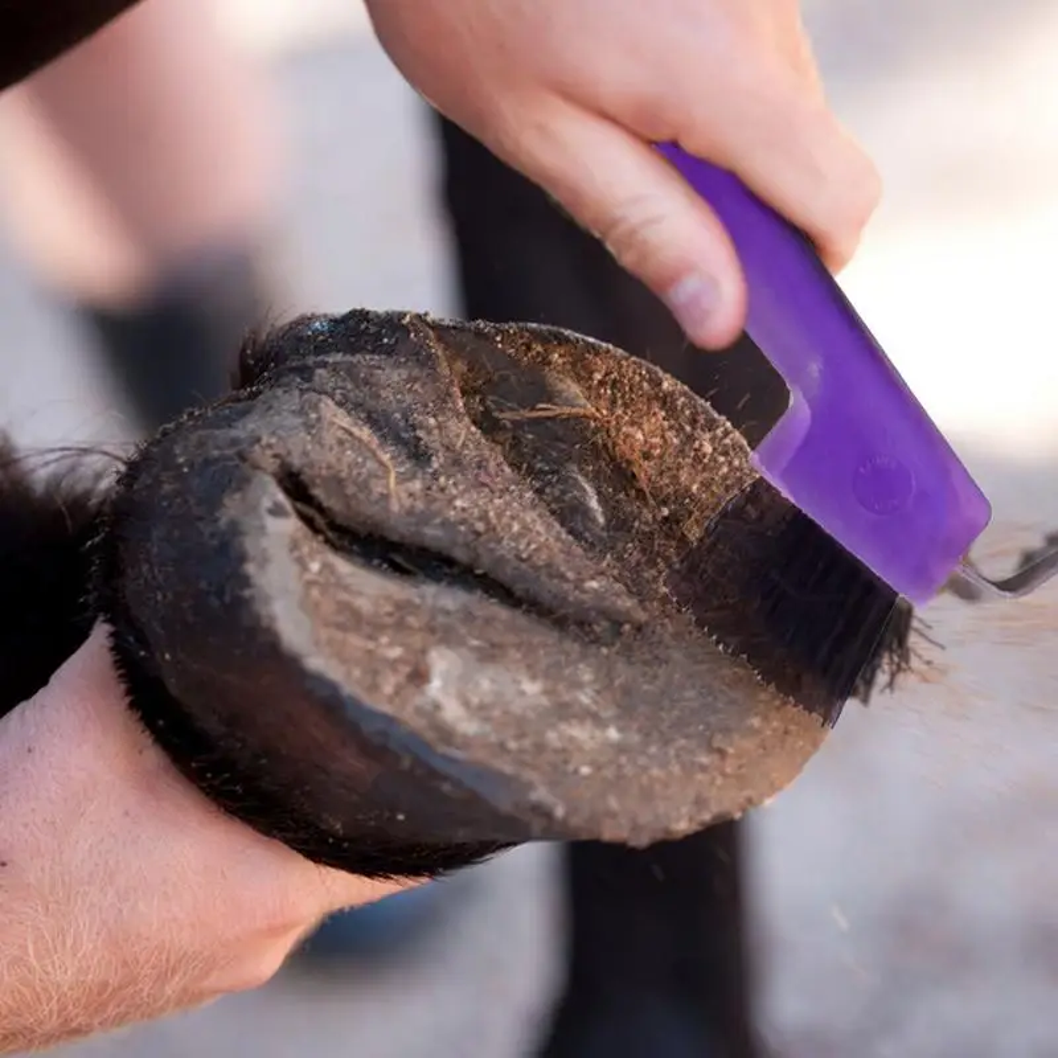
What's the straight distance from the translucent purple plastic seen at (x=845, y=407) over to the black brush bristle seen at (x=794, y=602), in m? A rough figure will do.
About 0.04 m.
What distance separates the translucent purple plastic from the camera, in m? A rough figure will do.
About 0.41 m.
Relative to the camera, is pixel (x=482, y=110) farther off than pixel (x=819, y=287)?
Yes.
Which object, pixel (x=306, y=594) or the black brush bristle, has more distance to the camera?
The black brush bristle.
